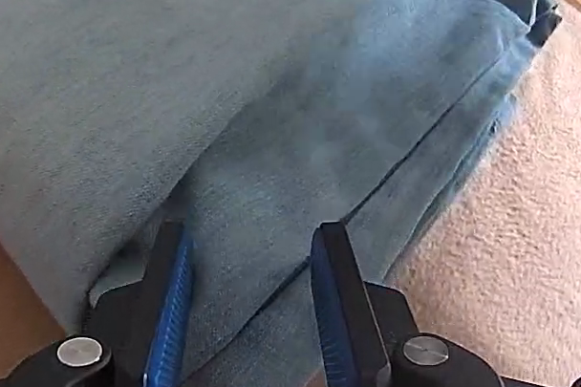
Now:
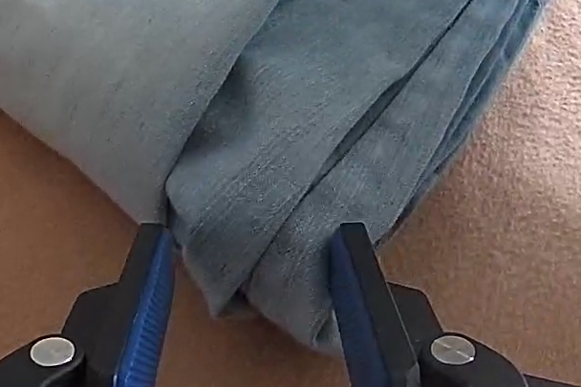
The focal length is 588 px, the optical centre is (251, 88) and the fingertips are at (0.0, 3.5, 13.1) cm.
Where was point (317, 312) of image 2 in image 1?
out of view
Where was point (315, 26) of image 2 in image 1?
[270, 138]
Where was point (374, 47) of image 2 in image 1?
[327, 175]
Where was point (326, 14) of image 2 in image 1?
[283, 124]
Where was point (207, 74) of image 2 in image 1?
[153, 184]
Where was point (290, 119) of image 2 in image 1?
[231, 256]
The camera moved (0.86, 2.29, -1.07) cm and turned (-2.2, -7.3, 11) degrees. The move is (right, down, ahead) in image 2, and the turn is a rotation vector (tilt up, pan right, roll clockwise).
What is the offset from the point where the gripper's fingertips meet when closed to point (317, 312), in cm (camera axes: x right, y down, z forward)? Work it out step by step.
Match in image 1: out of view, so can't triangulate
Depth by eye ≈ 12.3 cm
Right of the camera ≈ 1.5 cm
Down from the camera ≈ 5.0 cm
From the fingertips = (right, down, depth) − fingertips = (1.5, 5.0, 12.3) − (0.0, 3.5, 13.1) = (1.5, 1.5, -0.8) cm
Is that point where the fingertips would close? maybe
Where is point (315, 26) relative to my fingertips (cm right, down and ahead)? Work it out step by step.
Match in image 1: (270, 138)
Lens distortion: small
With the camera's turn undone = (270, 138) rotated by (2.2, 7.3, -11) degrees = (352, 104)
Disparity in y = 104 − 26 = 78 px
Pixels from centre = 104 − 88 = 16 px
Depth = (focal length × move down − pixels from centre × move ahead) ÷ disparity = (588 × 2.29 − 16 × (-1.07)) ÷ 78 = (1346.52 − (-17.12)) ÷ 78 = 1363.64 ÷ 78 = 17.5 cm
Right of the camera = (x − centre x) × depth ÷ focal length = (315 − 251) × 17.5 ÷ 588 = 1.9 cm
Down from the camera = (y − centre y) × depth ÷ focal length = (26 − 88) × 17.5 ÷ 588 = -1.8 cm
From the fingertips = (right, down, depth) − fingertips = (1.9, -1.8, 17.5) − (0.0, 3.5, 13.1) = (1.9, -5.3, 4.4) cm
Is that point where the fingertips would close? no
